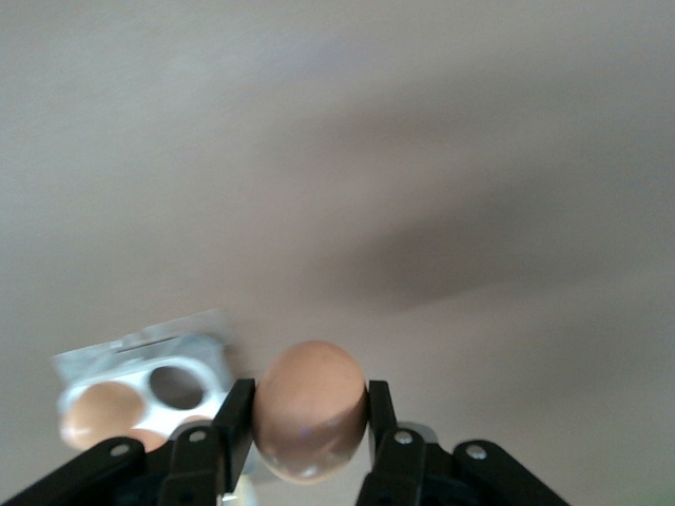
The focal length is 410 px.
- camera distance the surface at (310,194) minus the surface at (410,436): 13.7 cm
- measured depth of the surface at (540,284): 27.8 cm
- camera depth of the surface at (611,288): 28.0 cm
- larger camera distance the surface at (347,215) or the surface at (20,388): The surface at (20,388)
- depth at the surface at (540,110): 23.5 cm
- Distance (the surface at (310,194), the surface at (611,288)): 21.6 cm
